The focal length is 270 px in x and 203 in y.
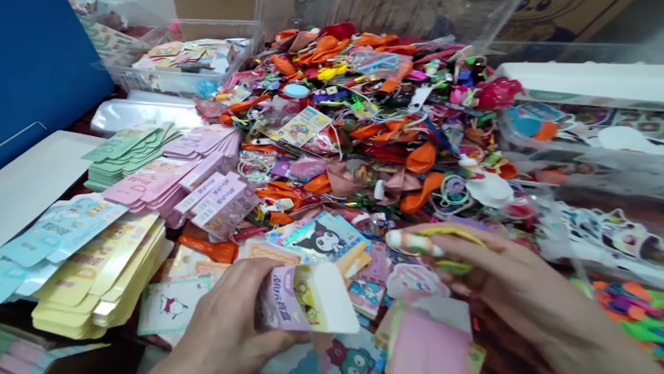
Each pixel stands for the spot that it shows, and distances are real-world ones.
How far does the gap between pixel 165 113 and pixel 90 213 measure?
1.050 ft

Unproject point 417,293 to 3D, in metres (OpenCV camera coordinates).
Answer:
(0.084, 0.157, 0.423)

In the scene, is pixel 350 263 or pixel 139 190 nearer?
pixel 139 190

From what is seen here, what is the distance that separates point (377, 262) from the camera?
0.43m

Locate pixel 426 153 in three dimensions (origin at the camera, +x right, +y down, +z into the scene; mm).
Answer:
(128, -70, 469)

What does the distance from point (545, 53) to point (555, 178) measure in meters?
0.45

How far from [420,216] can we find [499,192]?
114mm

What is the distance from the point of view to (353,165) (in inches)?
18.72

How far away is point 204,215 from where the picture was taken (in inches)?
13.02

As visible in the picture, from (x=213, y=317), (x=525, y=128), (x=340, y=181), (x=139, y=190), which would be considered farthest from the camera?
(x=525, y=128)

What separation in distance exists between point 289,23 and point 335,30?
19.0cm

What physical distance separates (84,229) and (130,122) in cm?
33.6

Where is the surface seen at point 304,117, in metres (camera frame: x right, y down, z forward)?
(-0.041, -0.158, 0.469)

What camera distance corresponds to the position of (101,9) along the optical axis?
24.35 inches

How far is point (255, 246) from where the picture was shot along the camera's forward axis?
387 millimetres

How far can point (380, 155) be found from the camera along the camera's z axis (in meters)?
0.50

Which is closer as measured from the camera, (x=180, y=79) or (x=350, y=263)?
(x=350, y=263)

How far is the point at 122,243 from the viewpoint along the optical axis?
291 mm

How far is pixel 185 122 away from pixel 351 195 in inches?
14.43

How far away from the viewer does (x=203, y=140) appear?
1.416 feet

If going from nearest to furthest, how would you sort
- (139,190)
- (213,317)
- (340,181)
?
(213,317), (139,190), (340,181)

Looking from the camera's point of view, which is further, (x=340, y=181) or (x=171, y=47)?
(x=171, y=47)

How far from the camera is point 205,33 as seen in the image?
0.70 metres
